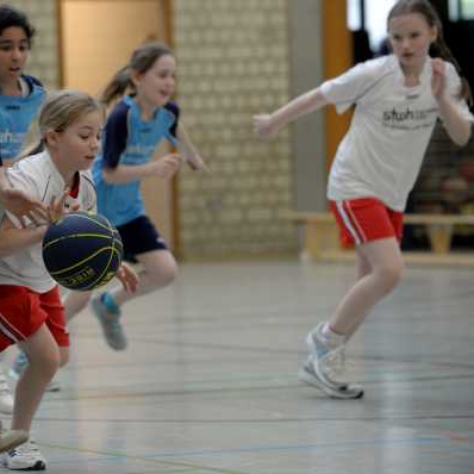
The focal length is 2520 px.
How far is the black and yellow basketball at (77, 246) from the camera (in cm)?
752.9
